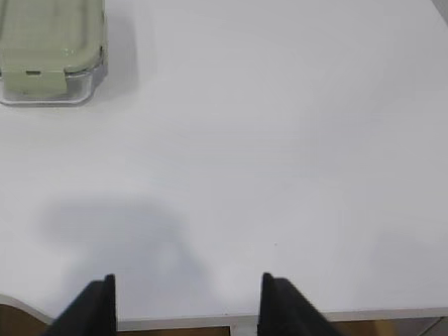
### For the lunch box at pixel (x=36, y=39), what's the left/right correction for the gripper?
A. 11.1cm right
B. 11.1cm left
B.

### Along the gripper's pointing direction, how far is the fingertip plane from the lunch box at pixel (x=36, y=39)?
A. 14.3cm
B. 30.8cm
B.

